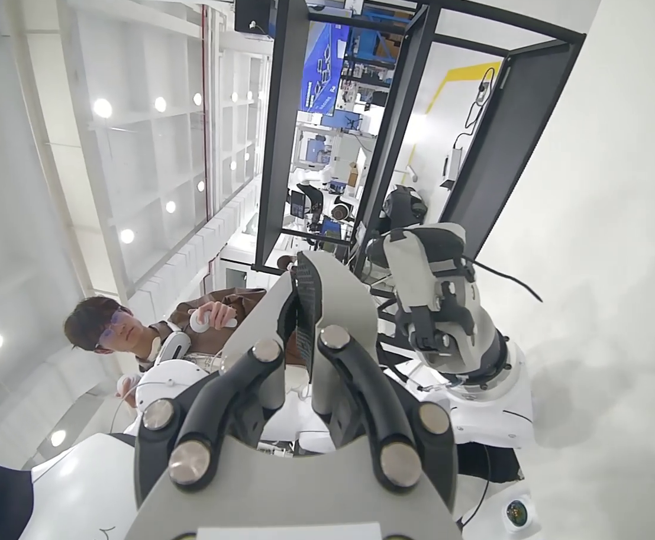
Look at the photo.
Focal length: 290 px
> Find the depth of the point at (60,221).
2.57 m
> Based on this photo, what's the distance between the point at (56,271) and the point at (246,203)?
3.06 m
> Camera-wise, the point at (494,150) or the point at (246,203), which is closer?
the point at (494,150)
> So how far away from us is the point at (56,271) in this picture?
2.64 m
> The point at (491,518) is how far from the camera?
0.61 m
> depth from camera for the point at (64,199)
2.55 m
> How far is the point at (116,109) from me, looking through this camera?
2.79 m
